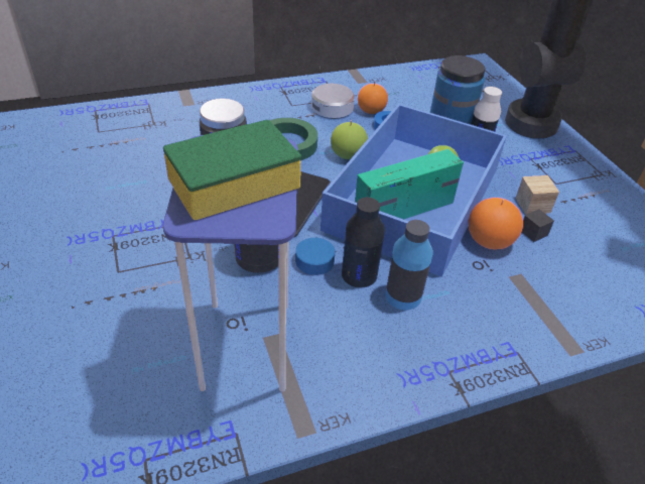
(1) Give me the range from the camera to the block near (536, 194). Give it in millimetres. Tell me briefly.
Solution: Around 944 mm.
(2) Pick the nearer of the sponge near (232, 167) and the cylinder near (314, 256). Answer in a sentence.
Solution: Pretty sure it's the sponge.
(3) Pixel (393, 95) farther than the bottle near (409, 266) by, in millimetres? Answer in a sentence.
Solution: My estimate is 487 mm.
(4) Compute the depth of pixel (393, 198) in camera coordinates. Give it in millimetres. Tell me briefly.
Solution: Looks like 898 mm.
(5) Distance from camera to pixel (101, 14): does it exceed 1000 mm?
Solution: Yep
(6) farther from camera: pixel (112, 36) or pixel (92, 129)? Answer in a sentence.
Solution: My answer is pixel (112, 36).
